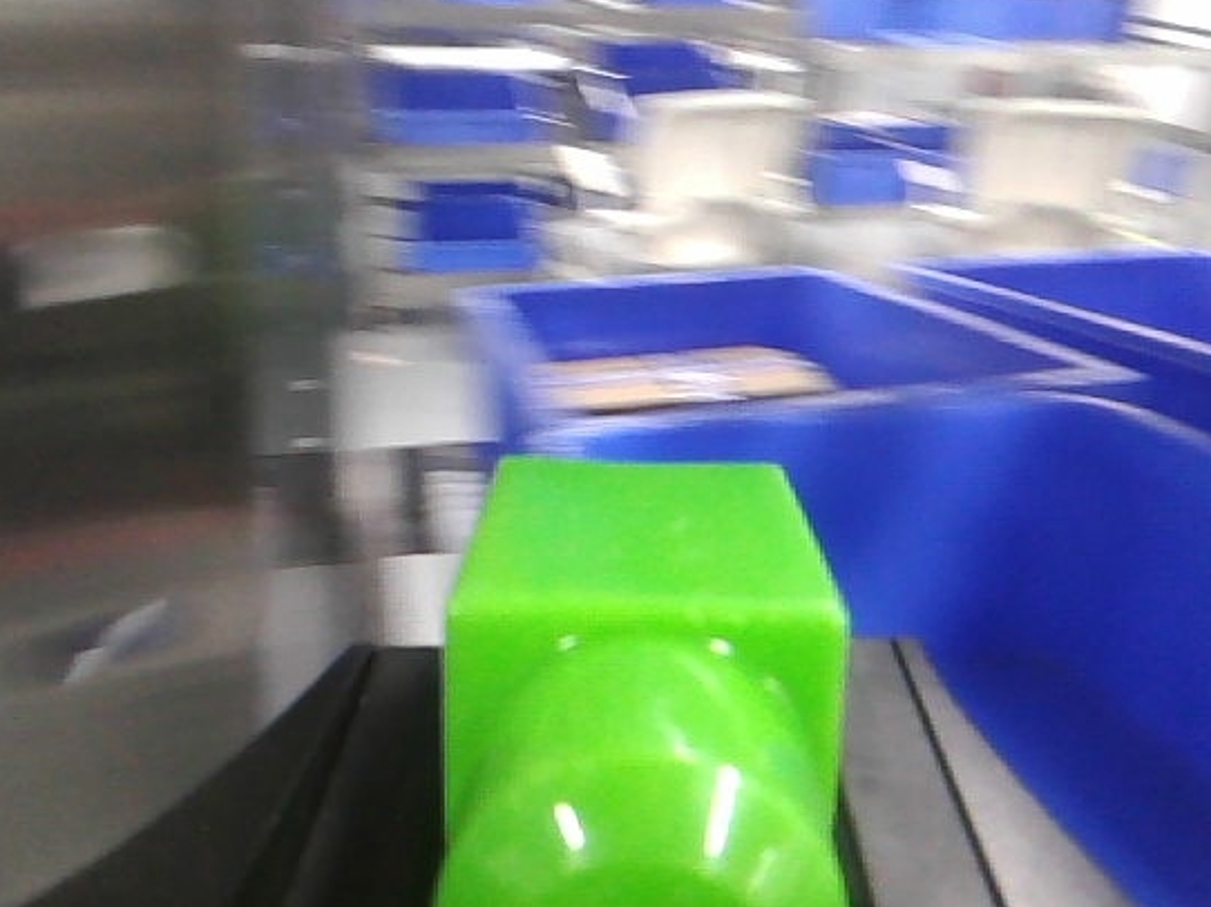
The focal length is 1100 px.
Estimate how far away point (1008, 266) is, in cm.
100.0
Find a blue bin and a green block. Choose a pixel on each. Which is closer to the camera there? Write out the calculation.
Blue bin: at (1131, 581), depth: about 58.0 cm
Green block: at (640, 548), depth: about 9.9 cm
Comparison: 9.9 < 58.0
Closer to the camera: green block
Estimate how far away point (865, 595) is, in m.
0.607
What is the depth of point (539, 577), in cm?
9.1
